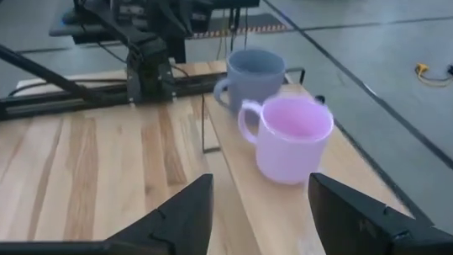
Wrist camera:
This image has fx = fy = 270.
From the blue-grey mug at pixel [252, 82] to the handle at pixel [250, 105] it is four centimetres.
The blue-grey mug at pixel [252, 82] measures eight centimetres across.
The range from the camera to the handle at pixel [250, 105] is thirty-five centimetres.
